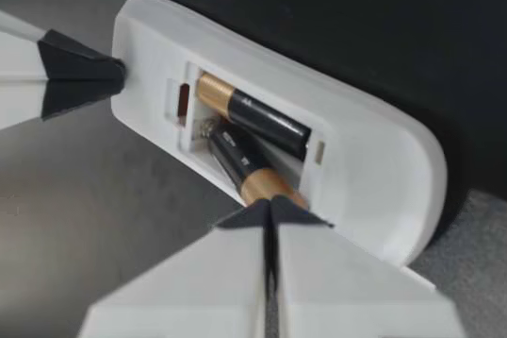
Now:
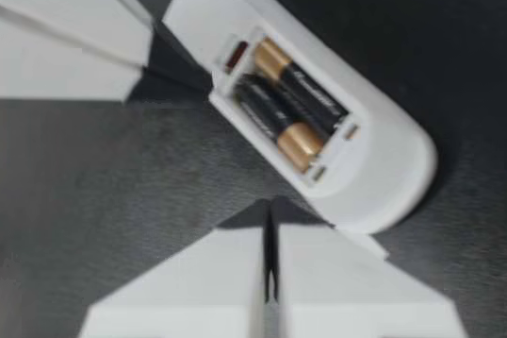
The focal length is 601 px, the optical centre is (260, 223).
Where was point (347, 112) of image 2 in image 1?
[309, 130]
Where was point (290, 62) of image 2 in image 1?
[234, 91]
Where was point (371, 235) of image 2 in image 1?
[406, 265]
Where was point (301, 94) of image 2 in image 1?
[257, 124]
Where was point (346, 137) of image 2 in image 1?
[317, 160]
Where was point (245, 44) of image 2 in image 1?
[187, 87]
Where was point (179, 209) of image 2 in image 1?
hidden
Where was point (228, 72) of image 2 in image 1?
[182, 123]
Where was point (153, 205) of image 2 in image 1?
hidden
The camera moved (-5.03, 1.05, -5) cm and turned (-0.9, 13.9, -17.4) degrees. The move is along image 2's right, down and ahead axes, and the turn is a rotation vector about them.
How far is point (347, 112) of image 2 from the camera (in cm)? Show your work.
Same point in image 1: (309, 130)
Lens distortion: small
With the camera's turn undone = (309, 130) rotated by (0.9, -13.9, 17.4) degrees = (192, 117)
Disparity in x = 192 - 347 = -155 px
Pixels from centre = 192 - 260 = -68 px
Depth = (focal length * move right - pixels from centre * move ahead) / disparity = (601 * (-5.03) - (-68) * (-5)) / (-155) = (-3023.03 - 340) / (-155) = -3363.03 / (-155) = 21.7 cm
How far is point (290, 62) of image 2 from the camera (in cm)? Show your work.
Same point in image 1: (234, 91)
Lens distortion: small
With the camera's turn undone = (234, 91) rotated by (0.9, -13.9, 17.4) degrees = (130, 52)
Disparity in x = 130 - 290 = -160 px
Pixels from centre = 130 - 260 = -130 px
Depth = (focal length * move right - pixels from centre * move ahead) / disparity = (601 * (-5.03) - (-130) * (-5)) / (-160) = (-3023.03 - 650) / (-160) = -3673.03 / (-160) = 23.0 cm
